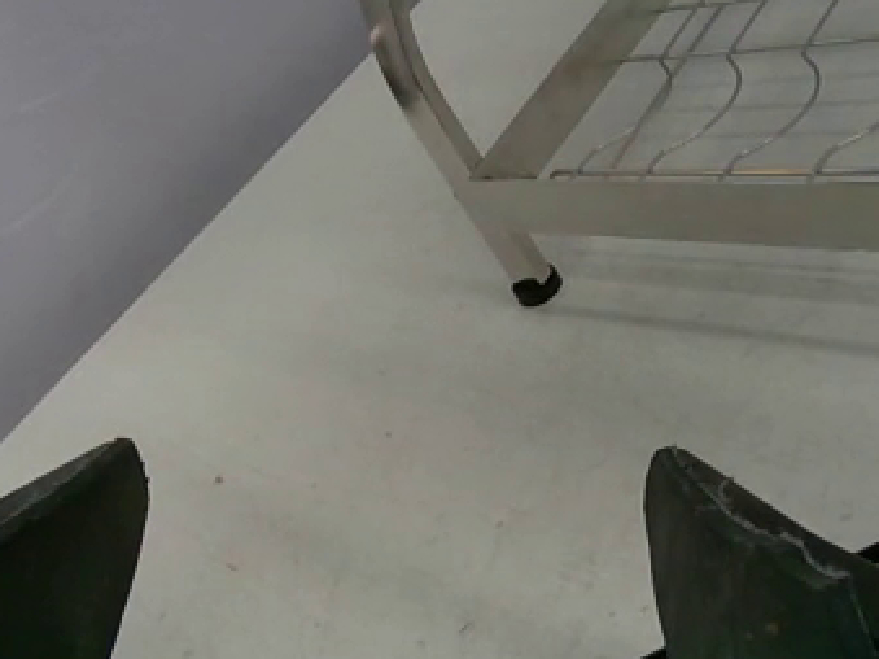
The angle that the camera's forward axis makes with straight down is 57 deg.
